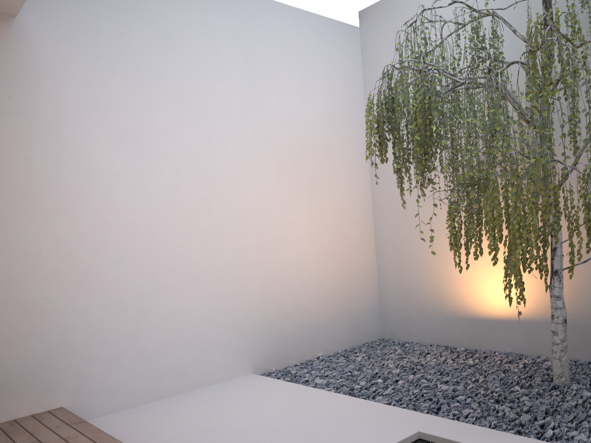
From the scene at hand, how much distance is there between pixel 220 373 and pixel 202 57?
2502 millimetres

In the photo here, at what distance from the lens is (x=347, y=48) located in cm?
532

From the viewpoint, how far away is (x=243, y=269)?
4523 mm

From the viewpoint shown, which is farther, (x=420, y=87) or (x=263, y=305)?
(x=263, y=305)

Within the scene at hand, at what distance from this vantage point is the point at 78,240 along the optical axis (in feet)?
12.8

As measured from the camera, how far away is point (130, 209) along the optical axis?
4.10m

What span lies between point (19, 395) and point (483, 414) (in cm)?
284

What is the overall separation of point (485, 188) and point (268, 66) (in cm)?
276

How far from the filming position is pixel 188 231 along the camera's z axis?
14.1 ft

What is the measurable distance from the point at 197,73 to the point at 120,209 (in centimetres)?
122

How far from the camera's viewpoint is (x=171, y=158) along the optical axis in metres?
4.29

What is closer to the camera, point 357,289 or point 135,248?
point 135,248

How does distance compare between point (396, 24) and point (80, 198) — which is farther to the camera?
point (396, 24)

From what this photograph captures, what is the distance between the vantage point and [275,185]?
4.75 meters

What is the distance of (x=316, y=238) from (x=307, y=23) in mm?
2003

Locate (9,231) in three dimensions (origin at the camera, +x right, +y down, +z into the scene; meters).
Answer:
(-1.67, 0.08, 3.72)

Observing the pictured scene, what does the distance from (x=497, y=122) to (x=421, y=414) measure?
1.72 m

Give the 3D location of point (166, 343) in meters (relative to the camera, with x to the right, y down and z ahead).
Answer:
(-0.90, 0.91, 4.14)

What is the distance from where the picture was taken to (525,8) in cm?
380

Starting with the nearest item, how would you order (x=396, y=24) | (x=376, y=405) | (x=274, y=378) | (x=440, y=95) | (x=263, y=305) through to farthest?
(x=440, y=95) → (x=376, y=405) → (x=274, y=378) → (x=263, y=305) → (x=396, y=24)

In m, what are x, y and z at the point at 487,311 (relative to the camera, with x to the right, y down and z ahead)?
(1.63, 0.77, 4.16)

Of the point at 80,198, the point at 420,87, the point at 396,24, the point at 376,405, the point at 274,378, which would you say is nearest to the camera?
the point at 420,87

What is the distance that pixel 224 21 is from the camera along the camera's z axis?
4610 millimetres
